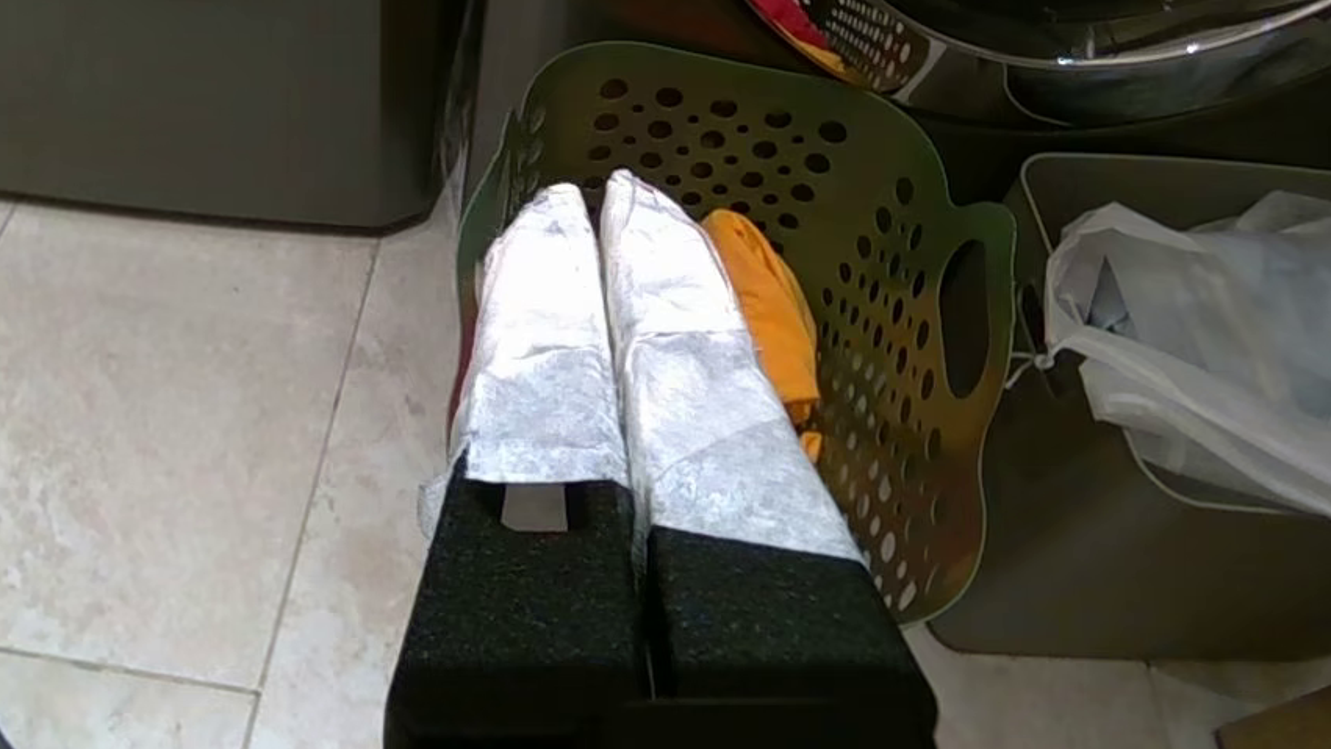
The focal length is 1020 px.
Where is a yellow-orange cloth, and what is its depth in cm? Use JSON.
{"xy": [782, 330], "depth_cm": 73.1}
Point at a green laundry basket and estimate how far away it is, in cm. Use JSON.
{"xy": [782, 146], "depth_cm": 72.4}
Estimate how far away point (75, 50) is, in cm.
76.4
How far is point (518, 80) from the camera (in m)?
0.751
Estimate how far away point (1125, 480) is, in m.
0.569
